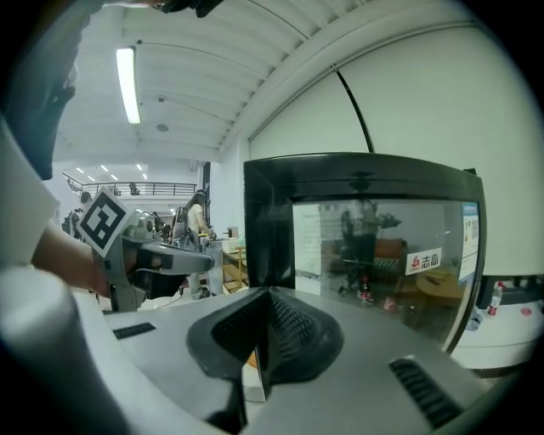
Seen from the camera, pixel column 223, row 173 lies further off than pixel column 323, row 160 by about 247.1 cm.
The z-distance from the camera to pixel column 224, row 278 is 170.0 cm.
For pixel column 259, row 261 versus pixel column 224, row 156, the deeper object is pixel column 224, row 156.
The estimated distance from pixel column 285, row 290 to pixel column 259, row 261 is 3.6 cm.
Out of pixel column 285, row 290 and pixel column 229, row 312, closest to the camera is pixel column 229, row 312.
